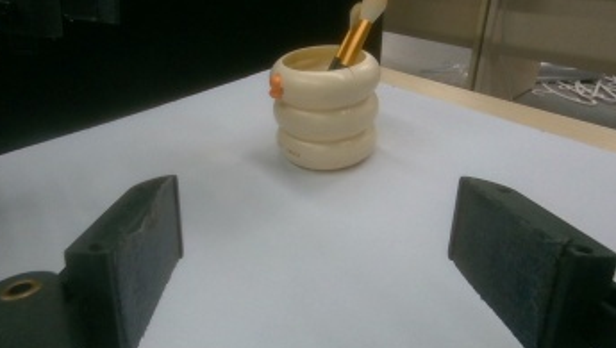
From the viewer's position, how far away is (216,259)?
293 mm

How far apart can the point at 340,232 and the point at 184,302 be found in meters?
0.13

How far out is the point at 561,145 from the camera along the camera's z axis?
15.97 inches

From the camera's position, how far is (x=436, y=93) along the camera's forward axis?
579 millimetres

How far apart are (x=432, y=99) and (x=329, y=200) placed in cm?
25.1

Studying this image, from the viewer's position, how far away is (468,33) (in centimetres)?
167.1

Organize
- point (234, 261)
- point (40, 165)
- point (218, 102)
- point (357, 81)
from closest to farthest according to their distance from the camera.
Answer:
point (234, 261) → point (357, 81) → point (40, 165) → point (218, 102)

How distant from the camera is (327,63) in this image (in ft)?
1.34

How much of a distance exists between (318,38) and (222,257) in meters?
0.99

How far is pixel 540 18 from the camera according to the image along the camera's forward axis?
1496 millimetres

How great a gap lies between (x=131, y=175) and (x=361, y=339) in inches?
11.27

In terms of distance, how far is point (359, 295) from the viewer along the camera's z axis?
0.26 metres

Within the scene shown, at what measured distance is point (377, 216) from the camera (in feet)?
1.07

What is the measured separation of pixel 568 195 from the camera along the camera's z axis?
33.8 centimetres

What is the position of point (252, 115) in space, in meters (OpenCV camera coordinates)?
(-0.073, -0.077, 0.502)

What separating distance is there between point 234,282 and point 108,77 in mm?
704

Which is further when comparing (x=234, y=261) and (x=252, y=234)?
(x=252, y=234)

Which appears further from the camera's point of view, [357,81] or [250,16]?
[250,16]

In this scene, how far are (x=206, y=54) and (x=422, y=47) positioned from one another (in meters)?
1.77

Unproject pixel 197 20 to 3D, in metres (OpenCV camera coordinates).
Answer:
(-0.260, -0.360, 0.888)

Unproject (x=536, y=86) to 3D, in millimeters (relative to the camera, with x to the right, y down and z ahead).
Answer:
(1251, -482, 2217)

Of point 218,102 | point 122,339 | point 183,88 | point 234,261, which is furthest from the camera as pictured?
point 183,88

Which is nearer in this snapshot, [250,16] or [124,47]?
[124,47]
